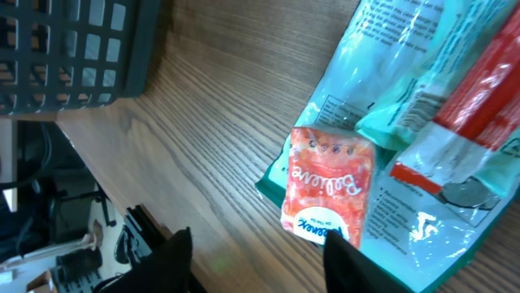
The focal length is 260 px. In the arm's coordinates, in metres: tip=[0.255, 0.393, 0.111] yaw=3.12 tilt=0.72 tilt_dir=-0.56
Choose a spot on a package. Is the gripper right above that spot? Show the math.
Package: at (474, 124)
Where the gripper would land: (341, 193)
Error right in the picture ≈ 0.061 m
Error up in the picture ≈ 0.042 m
Picture right, in the arm's axes = (cos(yaw), sin(yaw)) = (cos(3.12), sin(3.12)) = (-1.000, 0.022)
Picture up, in the arm's axes = (-sin(yaw), cos(yaw)) = (-0.022, -1.000)
Move = error right × picture right + error up × picture up = 0.061 × (-1.000, 0.022) + 0.042 × (-0.022, -1.000) = (-0.062, -0.041) m
Goal = tip + move = (0.255, 0.393) + (-0.062, -0.041) = (0.193, 0.352) m
Distance to move = √((-0.062)² + (-0.041)²) = 0.074 m
Lined up (within 0.02 m)? 0.074 ≥ 0.02, so no
